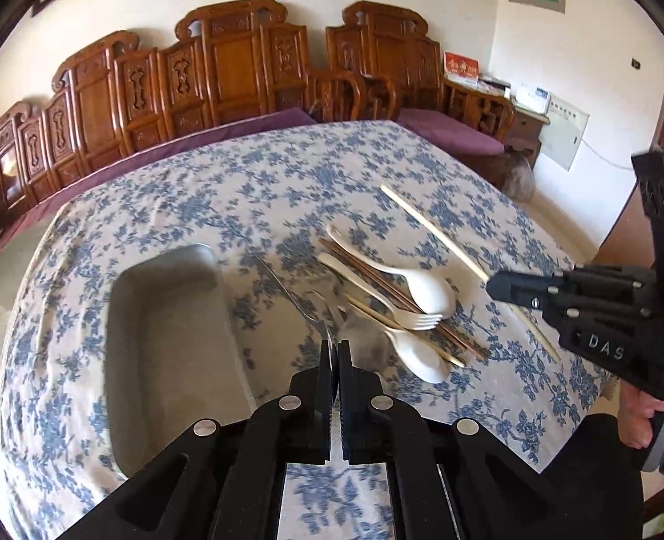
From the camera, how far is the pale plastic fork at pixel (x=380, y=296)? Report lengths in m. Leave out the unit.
0.269
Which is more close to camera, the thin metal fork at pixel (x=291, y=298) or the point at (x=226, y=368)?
point at (x=226, y=368)
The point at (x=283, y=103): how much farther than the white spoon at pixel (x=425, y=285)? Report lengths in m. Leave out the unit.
0.845
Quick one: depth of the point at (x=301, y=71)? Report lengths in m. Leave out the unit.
1.042
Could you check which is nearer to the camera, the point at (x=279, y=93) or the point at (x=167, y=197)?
point at (x=167, y=197)
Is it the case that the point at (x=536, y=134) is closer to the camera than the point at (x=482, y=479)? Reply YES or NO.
NO.
